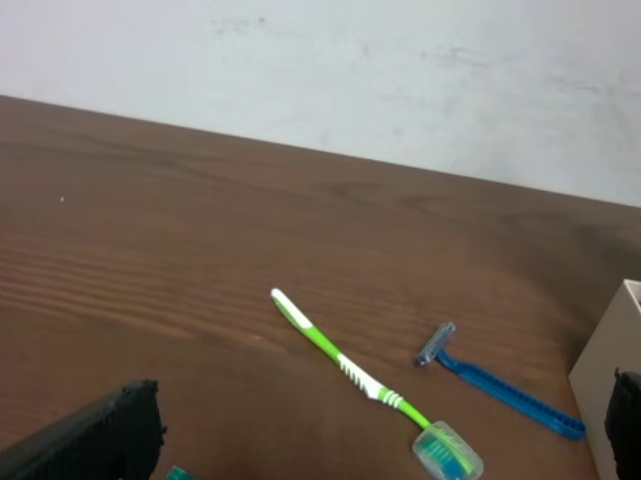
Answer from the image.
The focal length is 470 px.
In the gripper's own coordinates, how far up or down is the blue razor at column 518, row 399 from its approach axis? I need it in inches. Move the gripper 6.5 inches down.
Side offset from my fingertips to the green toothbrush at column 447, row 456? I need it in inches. Something like 1.6 inches right.
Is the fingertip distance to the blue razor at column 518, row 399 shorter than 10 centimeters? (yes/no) no
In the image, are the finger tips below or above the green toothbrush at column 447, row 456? The finger tips appear above the green toothbrush at column 447, row 456 in the image.
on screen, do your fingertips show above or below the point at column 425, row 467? In the photo, the fingertips are above the point at column 425, row 467.
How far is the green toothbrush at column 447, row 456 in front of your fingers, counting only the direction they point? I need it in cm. 10.8 centimeters or so.
